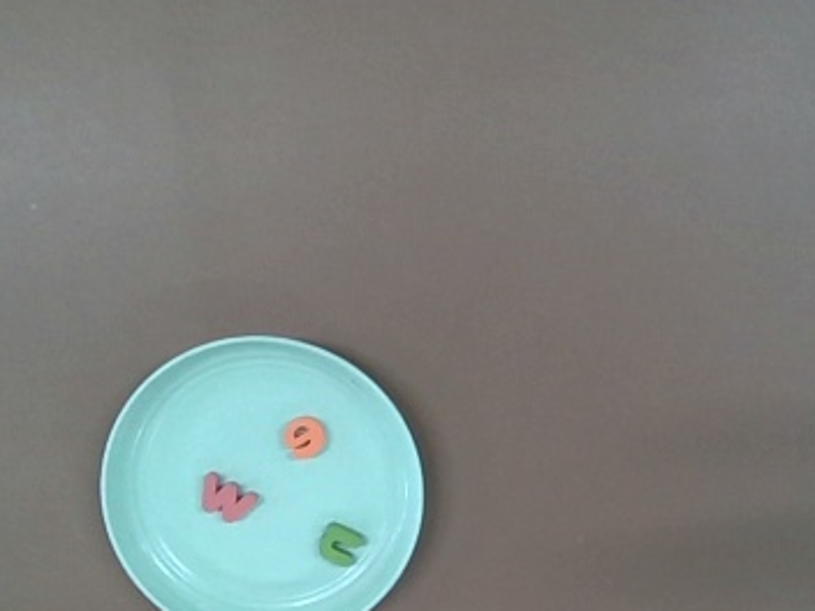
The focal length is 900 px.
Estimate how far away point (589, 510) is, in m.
0.58
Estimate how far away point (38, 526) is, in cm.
58.5
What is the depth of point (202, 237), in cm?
54.7
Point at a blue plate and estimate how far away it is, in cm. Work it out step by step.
Position in the image: (251, 582)
Edge pixels: (103, 490), (422, 490)
Apparent size = 422 - 103 = 319 px
Physical size ≈ 19.8 cm
Distance from the camera = focal length * physical size / apparent size = 900 * 19.8 / 319 = 55.9 cm
